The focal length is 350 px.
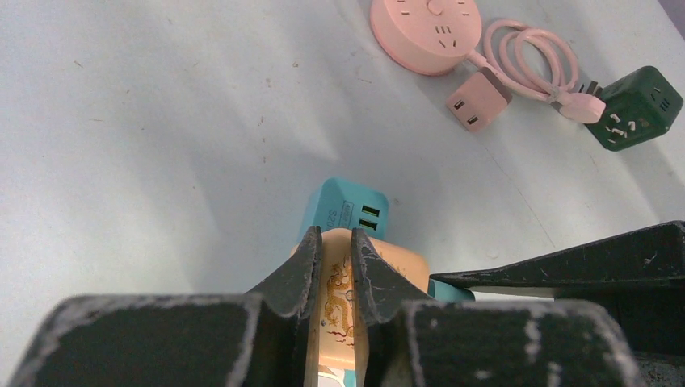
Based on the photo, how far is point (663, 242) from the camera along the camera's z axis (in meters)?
0.131

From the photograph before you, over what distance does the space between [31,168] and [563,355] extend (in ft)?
0.861

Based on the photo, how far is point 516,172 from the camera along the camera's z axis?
320 mm

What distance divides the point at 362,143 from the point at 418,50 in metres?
0.095

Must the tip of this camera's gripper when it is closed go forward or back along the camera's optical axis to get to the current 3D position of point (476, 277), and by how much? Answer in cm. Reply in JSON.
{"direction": "forward", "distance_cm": 3.6}

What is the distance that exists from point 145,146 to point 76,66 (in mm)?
68

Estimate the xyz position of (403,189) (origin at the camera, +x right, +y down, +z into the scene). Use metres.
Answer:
(0.046, -0.004, 0.276)

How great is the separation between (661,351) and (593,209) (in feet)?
0.785

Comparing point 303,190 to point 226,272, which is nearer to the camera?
point 226,272

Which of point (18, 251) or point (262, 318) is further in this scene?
point (18, 251)

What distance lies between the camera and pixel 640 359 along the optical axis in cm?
13.3

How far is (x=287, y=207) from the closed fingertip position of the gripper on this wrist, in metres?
0.099

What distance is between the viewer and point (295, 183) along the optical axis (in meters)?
0.247

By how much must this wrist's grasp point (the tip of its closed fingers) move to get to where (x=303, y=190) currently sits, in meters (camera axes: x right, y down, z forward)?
(-0.027, -0.020, 0.098)

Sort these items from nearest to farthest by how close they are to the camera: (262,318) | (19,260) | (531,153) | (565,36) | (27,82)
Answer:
(262,318)
(19,260)
(27,82)
(531,153)
(565,36)

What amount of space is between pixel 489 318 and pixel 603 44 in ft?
1.771

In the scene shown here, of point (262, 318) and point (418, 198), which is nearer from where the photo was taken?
point (262, 318)

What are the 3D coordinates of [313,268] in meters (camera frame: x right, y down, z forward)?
(-0.009, 0.021, 0.099)

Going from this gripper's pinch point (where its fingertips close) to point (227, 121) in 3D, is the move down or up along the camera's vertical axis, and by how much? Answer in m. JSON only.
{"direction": "up", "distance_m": 0.069}

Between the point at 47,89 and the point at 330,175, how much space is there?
0.186m

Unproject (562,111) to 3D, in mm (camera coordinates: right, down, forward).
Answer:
(224, -85, 355)

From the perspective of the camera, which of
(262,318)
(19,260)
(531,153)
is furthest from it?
(531,153)

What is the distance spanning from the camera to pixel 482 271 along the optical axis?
0.618 ft

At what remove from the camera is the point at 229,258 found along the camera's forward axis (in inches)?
8.65

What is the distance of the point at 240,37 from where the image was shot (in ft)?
0.871

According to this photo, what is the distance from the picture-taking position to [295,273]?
3.67 inches

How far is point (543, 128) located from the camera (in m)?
0.349
